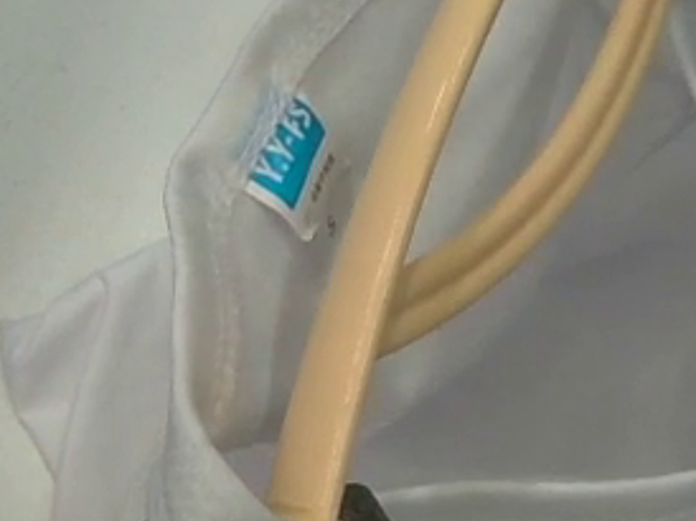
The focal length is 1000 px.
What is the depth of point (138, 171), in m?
0.491
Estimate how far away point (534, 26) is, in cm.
17.1
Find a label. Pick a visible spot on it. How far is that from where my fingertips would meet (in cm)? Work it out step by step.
Where the fingertips would meet: at (277, 503), depth ≈ 14.9 cm
Label: at (290, 176), depth ≈ 16.1 cm
Ahead = object depth - fingertip depth = 16.1 - 14.9 = 1.2 cm
Right of the fingertips ≈ 0.2 cm
Down from the fingertips ≈ -5.1 cm
Straight-line distance = √(ahead² + right² + down²) = √(1.2² + 0.2² + (-5.1)²) = 5.2 cm
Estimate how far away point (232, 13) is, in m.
0.514
